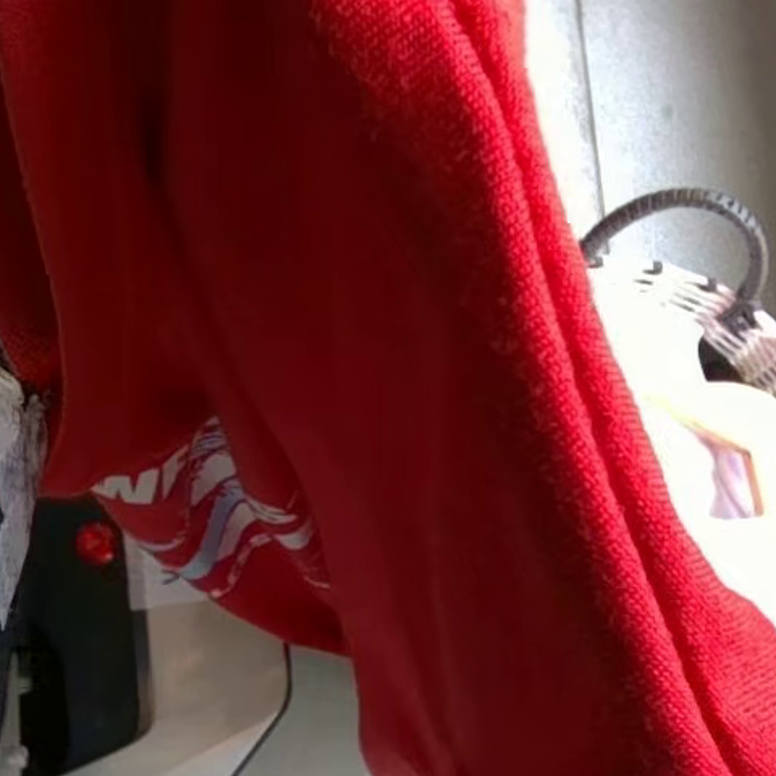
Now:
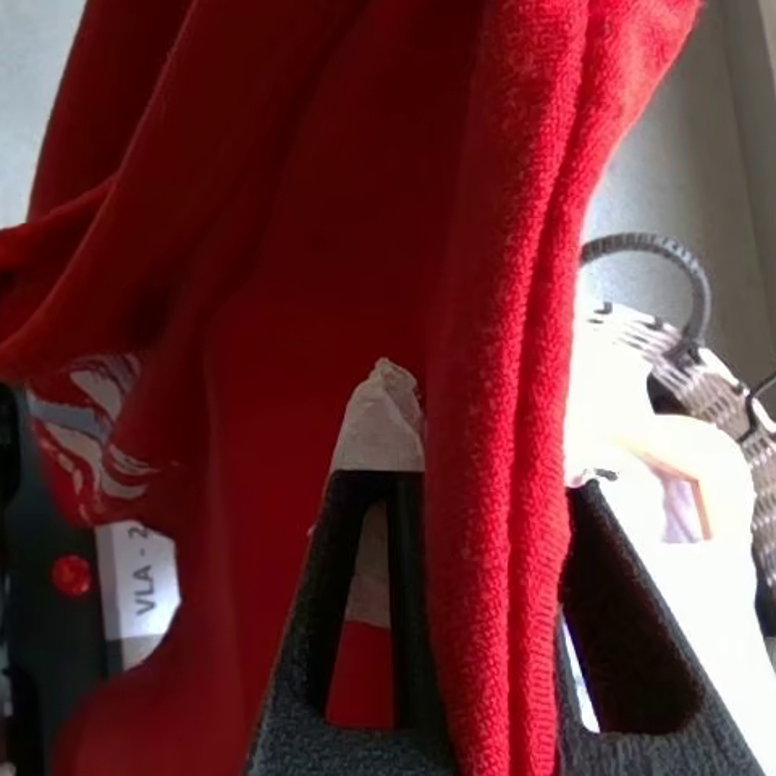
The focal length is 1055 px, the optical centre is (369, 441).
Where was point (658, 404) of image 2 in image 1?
[710, 371]
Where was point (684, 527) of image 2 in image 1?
[735, 501]
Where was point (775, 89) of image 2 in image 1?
out of view
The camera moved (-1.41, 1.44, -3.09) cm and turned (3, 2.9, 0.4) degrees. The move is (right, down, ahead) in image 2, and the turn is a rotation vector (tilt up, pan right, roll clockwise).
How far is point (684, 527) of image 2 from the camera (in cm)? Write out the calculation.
In image 1: (735, 501)
Lens distortion: small
Without the rotation = (735, 501) rotated by (-3, -2.9, -0.4) degrees = (678, 553)
Parallax in y = 553 - 527 = 26 px
Pixels from centre = 553 - 441 = 112 px
Depth = (focal length × move down - pixels from centre × move ahead) / parallax = (1055 × 1.44 - 112 × (-3.09)) / 26 = (1519.2 - (-346.08)) / 26 = 1865.28 / 26 = 71.7 cm
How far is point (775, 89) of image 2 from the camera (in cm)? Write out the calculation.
In image 1: out of view, so can't triangulate
Depth by eye ≈ 112.2 cm
